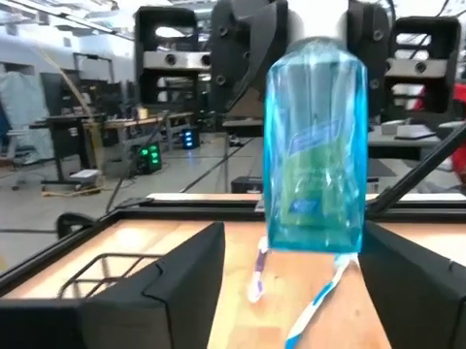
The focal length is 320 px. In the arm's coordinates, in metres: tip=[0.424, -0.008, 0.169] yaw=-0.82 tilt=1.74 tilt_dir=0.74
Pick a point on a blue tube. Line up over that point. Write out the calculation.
Blue tube: pixel (316, 145)
Going straight down, the gripper lands at: (287, 232)
Offset right in the picture ≈ 0.009 m
Offset up in the picture ≈ -0.003 m
Picture right, in the arm's axes = (cos(yaw), sin(yaw)) = (cos(-0.82), sin(-0.82)) = (0.682, -0.731)
Picture up, in the arm's axes = (-sin(yaw), cos(yaw)) = (0.731, 0.682)
Move = offset right × picture right + offset up × picture up = 0.009 × (0.682, -0.731) + (-0.003) × (0.731, 0.682) = (0.004, -0.009) m
Goal = tip + move = (0.424, -0.008) + (0.004, -0.009) = (0.428, -0.017) m
Distance to move = √(0.004² + (-0.009)²) = 0.010 m
Lined up to begin with (within 0.02 m)? 0.010 < 0.02, so yes
